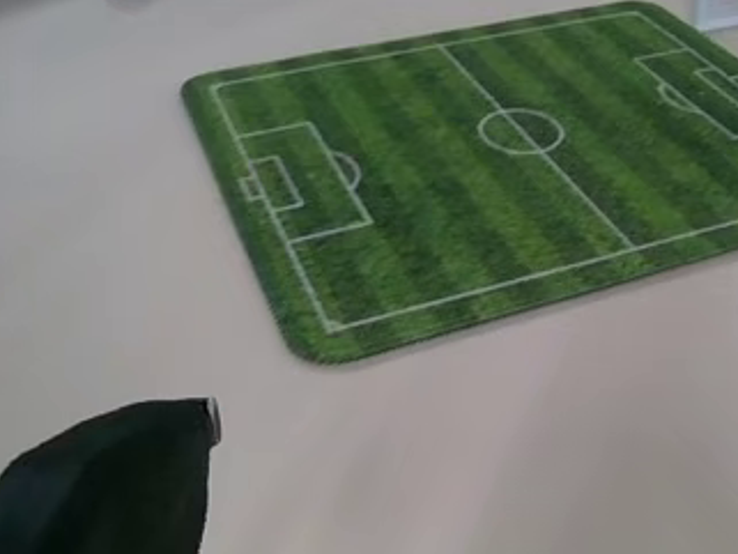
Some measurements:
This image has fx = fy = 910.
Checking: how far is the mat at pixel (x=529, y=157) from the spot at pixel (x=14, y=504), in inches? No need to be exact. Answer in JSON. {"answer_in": 11}
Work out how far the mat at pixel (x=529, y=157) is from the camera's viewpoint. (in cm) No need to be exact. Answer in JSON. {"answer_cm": 34}
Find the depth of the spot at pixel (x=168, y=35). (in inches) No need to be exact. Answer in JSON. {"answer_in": 18}
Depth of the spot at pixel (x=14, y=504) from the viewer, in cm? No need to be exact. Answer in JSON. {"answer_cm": 7}
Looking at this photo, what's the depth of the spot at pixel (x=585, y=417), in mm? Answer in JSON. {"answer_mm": 236}
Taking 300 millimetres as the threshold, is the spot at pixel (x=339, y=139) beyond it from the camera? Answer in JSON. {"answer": true}
